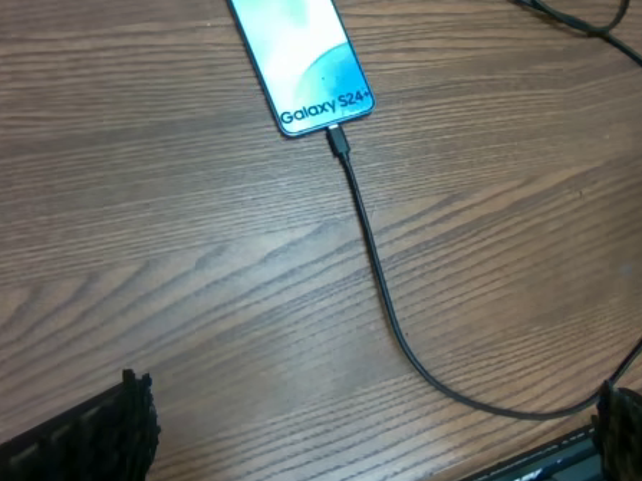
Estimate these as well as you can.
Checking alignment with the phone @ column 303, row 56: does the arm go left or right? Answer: Left
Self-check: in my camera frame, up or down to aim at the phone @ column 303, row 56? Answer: Up
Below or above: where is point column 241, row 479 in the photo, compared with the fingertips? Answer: Below
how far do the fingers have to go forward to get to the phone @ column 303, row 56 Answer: 29.4 cm
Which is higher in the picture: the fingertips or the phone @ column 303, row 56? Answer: The phone @ column 303, row 56
